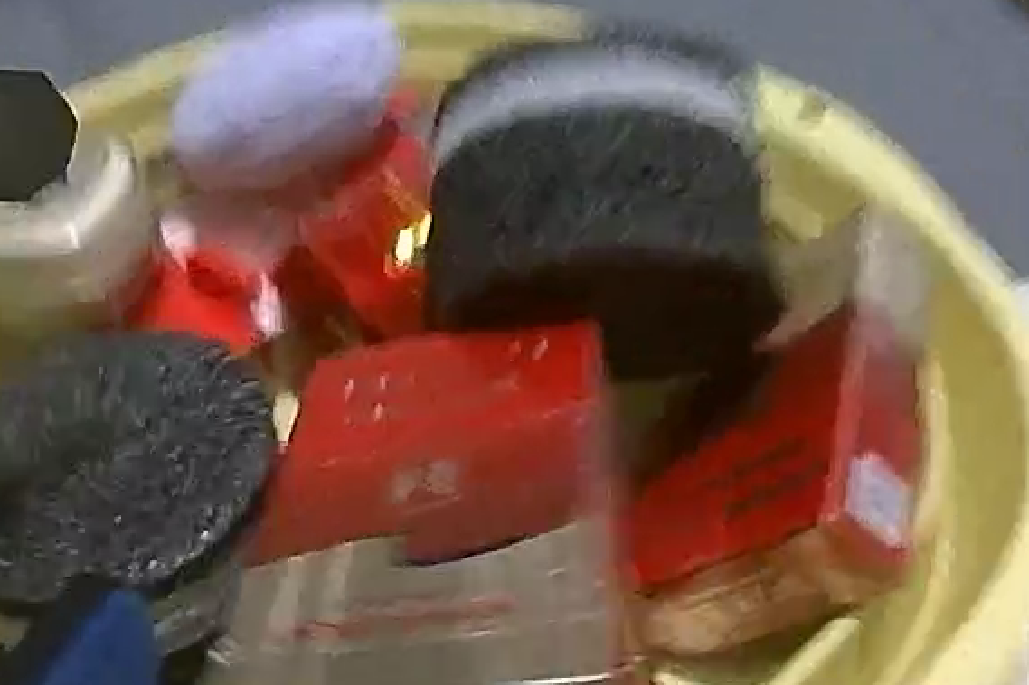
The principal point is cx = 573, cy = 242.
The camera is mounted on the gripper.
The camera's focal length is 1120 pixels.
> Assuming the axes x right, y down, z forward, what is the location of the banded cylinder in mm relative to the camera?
(1, -11, 187)
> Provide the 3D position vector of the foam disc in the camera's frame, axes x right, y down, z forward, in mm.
(-81, 33, 171)
